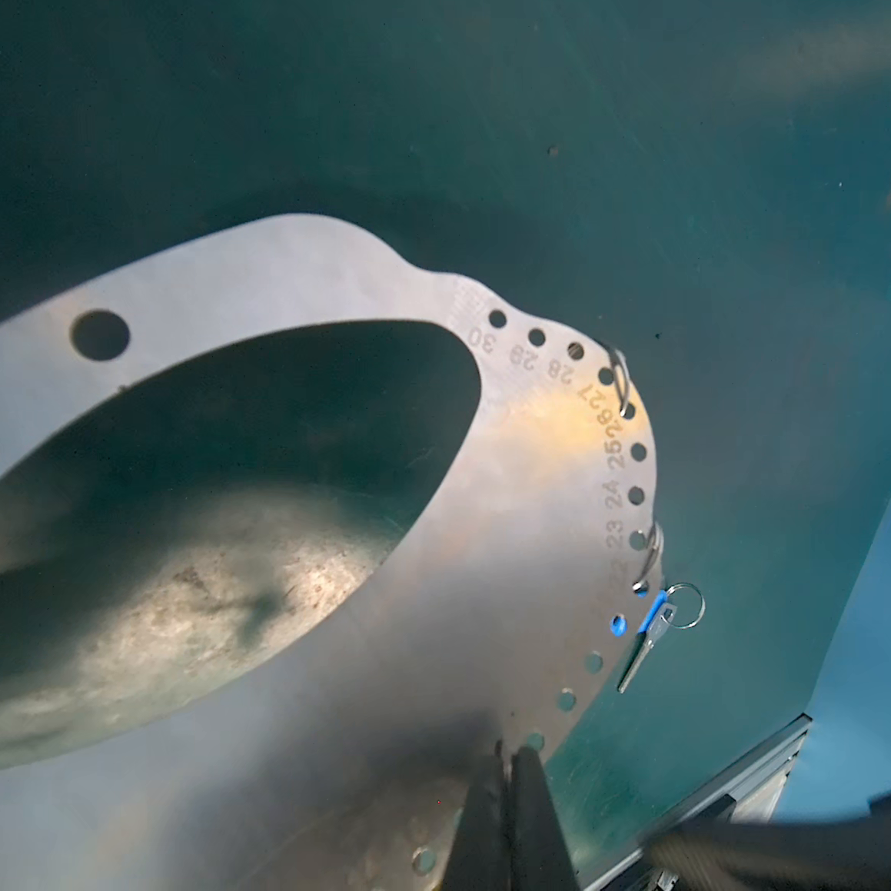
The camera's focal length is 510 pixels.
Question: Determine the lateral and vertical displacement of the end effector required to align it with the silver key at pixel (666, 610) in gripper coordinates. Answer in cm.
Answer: right 8.9 / down 9.2

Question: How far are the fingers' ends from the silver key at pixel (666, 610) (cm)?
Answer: 20.1

